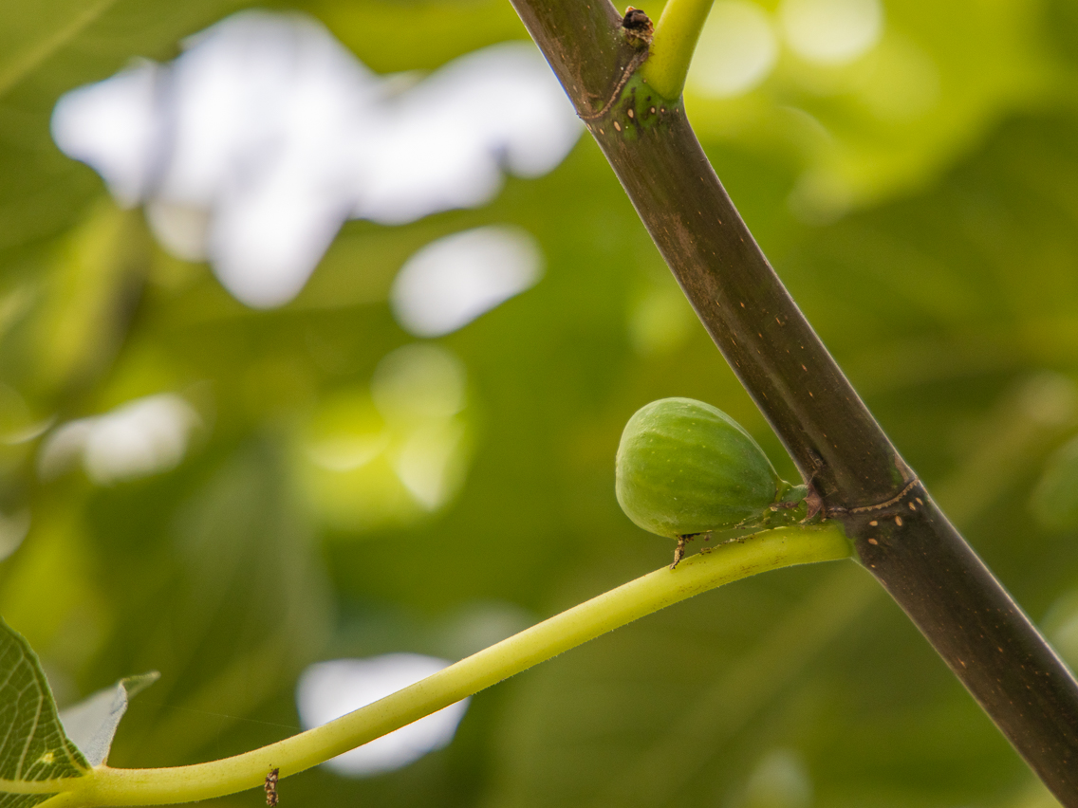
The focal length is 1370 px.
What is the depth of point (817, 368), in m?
0.20
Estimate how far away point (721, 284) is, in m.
0.20
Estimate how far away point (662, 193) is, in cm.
19.7
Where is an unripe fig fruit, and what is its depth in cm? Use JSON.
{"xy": [691, 469], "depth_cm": 20.8}
